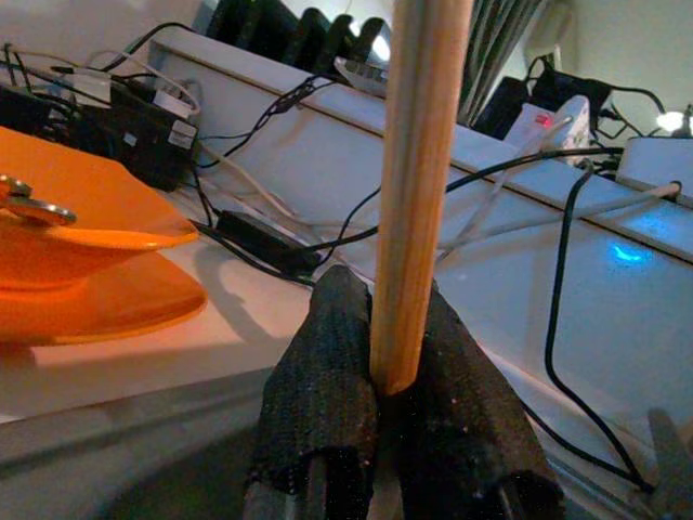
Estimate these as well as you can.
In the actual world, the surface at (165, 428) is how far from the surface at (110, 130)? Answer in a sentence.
That's roughly 20.3 inches.
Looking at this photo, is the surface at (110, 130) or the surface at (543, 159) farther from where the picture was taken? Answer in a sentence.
I think the surface at (110, 130).
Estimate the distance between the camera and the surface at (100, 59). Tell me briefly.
27.4 inches, roughly.
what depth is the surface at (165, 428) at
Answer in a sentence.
Its depth is about 7.8 inches.
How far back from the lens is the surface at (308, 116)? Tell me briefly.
Roughly 22.7 inches.
